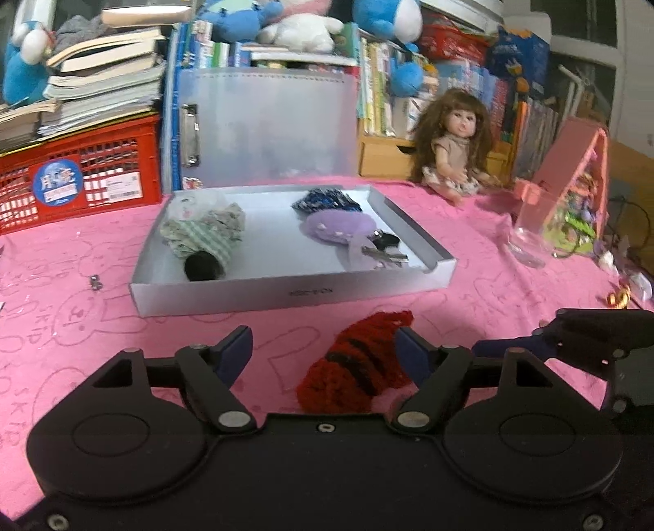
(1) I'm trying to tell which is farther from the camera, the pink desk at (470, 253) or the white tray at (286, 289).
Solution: The pink desk.
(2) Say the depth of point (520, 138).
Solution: ~69.0 cm.
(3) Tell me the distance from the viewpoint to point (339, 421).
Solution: ~6.1 cm.
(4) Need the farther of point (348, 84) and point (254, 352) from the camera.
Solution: Point (348, 84).
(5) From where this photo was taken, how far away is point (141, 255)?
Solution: ~24.1 cm.
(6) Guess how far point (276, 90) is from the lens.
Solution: ~45.5 cm.
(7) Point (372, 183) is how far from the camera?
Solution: ~57.8 cm.
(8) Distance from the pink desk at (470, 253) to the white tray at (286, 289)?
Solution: ~26.6 cm.
